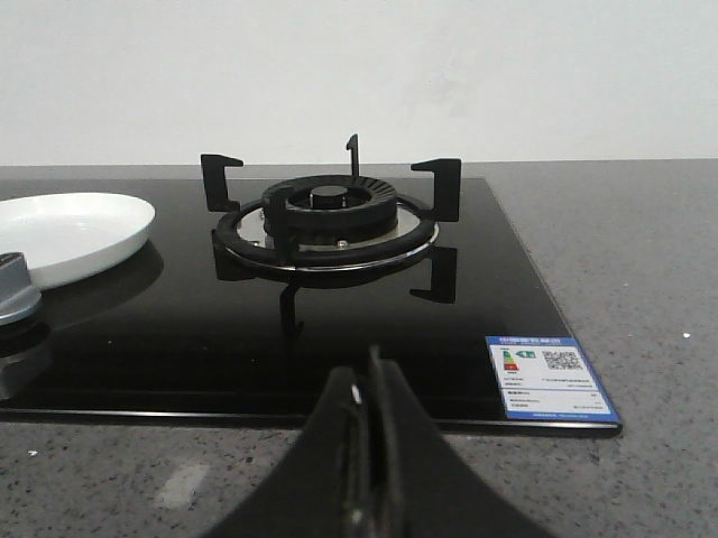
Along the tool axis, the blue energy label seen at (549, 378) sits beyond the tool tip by 13 centimetres.
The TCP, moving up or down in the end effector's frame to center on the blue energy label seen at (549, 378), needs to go 7 centimetres down.
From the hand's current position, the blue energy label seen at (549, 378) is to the right.
